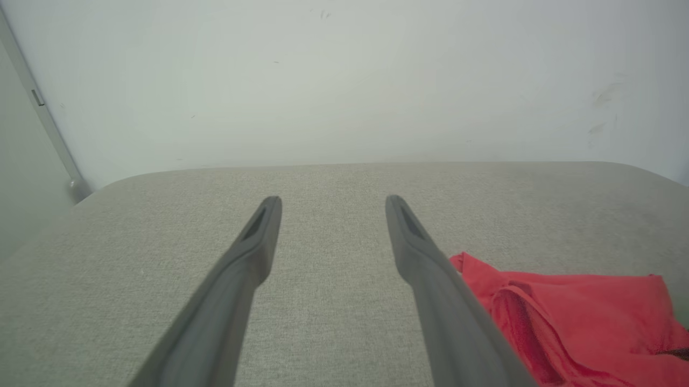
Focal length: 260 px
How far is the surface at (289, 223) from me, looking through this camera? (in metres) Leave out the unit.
0.32

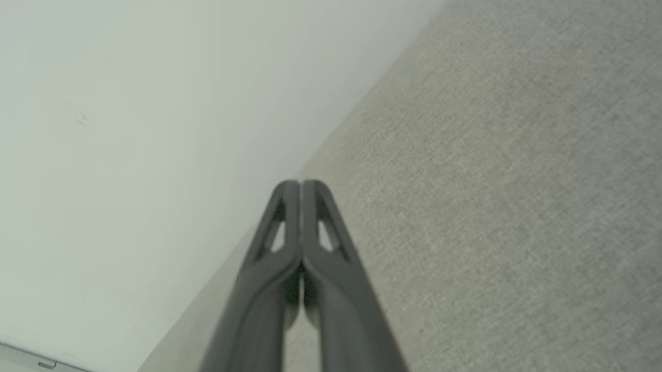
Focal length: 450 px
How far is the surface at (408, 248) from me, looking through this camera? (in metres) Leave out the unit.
0.26

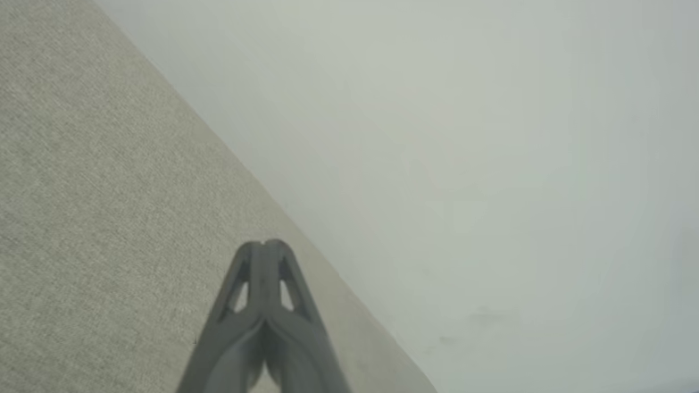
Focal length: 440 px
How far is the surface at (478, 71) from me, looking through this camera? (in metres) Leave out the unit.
0.63

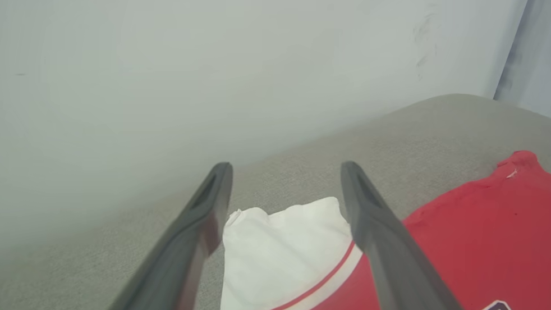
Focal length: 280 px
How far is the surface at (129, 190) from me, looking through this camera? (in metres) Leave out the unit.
0.54

